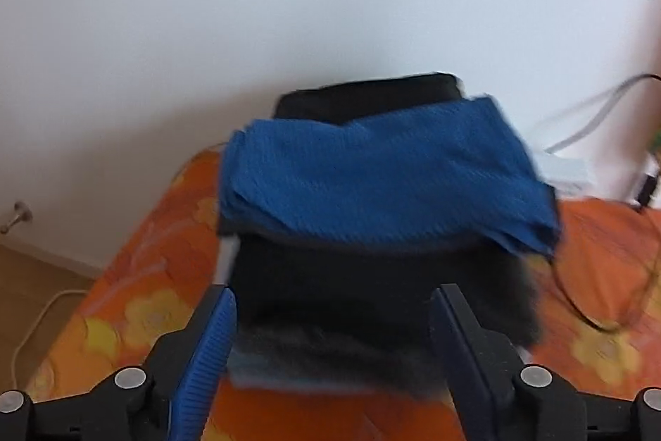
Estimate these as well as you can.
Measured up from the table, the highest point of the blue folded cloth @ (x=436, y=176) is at 156 millimetres.
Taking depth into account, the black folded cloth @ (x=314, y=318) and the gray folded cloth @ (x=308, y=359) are 45 millimetres apart.
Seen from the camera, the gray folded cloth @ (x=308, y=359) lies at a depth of 266 millimetres.
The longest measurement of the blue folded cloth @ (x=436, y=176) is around 216 millimetres.
